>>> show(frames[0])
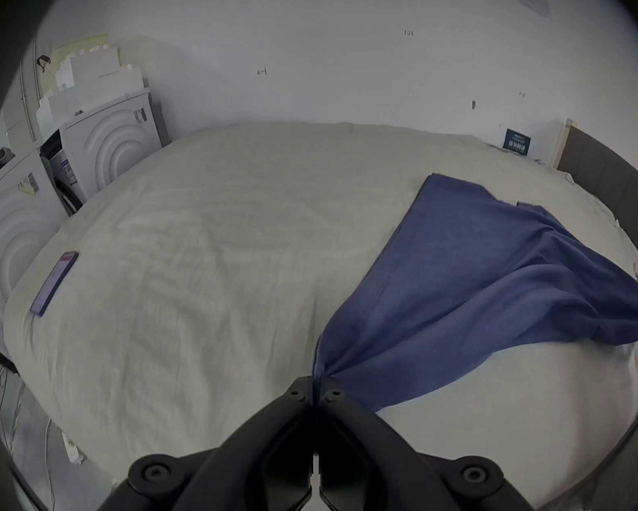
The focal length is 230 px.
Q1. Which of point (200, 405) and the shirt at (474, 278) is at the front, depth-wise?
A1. point (200, 405)

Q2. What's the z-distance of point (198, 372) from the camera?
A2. about 17.3 cm

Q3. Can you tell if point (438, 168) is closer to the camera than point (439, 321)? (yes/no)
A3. no

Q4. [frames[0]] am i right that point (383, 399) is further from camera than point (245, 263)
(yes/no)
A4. no

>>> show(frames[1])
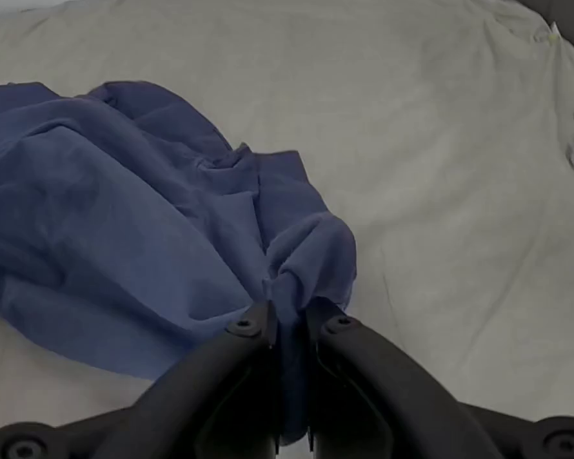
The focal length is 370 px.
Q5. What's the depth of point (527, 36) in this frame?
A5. about 46.5 cm

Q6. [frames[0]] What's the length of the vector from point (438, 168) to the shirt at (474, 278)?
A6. about 36.1 cm

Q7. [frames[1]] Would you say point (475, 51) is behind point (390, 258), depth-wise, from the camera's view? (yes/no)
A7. yes

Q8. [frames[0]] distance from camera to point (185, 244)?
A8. about 30.5 cm

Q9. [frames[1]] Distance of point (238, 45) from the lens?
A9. about 51.5 cm

